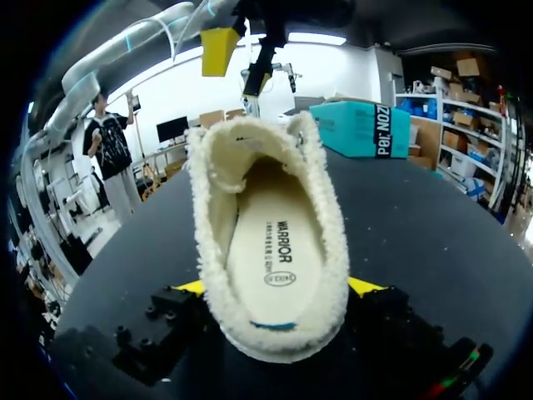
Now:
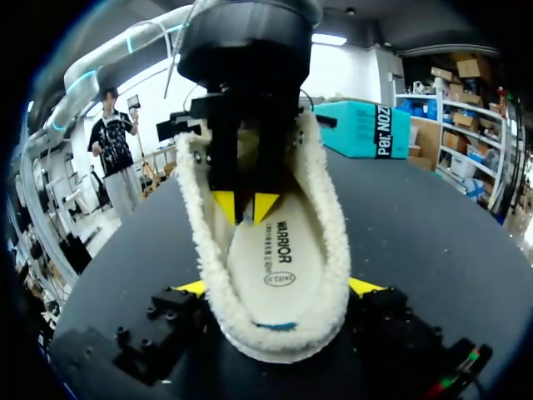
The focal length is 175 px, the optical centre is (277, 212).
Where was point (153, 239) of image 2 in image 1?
[153, 239]
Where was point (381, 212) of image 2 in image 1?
[380, 211]
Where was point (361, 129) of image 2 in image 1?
[360, 129]
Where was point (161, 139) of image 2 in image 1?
[161, 140]
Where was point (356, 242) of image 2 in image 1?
[355, 241]
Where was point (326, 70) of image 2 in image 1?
[325, 70]
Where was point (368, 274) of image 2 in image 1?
[368, 273]
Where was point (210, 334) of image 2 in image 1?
[210, 333]
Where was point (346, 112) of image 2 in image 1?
[345, 112]
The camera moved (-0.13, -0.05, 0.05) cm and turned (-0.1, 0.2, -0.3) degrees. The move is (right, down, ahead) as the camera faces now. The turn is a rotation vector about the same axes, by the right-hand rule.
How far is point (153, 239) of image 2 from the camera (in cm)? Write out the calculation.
Match in image 1: (153, 239)
Lens distortion: too large to triangulate
Depth ≈ 17.3 cm
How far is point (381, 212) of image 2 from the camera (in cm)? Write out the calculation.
Match in image 1: (380, 211)
Lens distortion: too large to triangulate
Depth ≈ 18.3 cm
